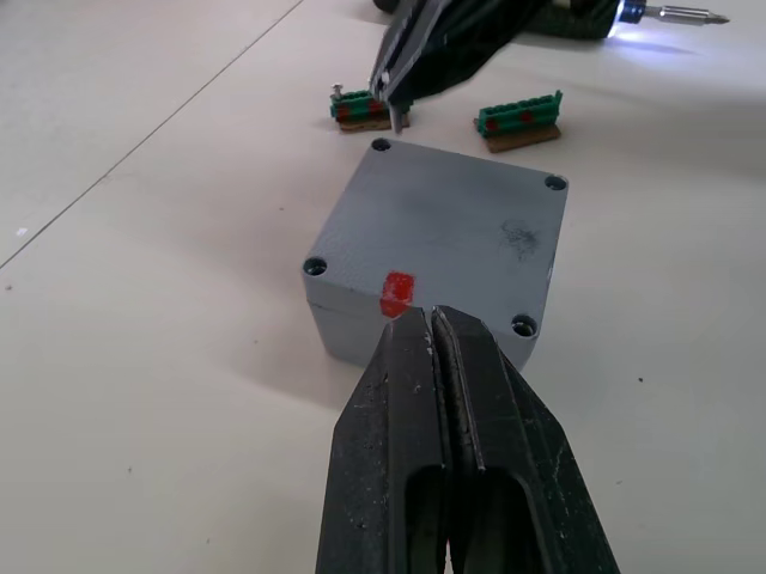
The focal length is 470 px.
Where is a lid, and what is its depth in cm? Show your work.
Location: (443, 226)
Opposite edges: (329, 218), (552, 263)
Size in pixels = sqrt((552 - 329)^2 + (263 - 218)^2) = 227 px
Actual size: about 7.7 cm
Depth = focal length * actual size / size in pixels = 470 * 7.7 / 227 = 15.9 cm
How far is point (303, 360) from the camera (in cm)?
19.7
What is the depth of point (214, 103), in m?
0.304
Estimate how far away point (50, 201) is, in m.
0.259
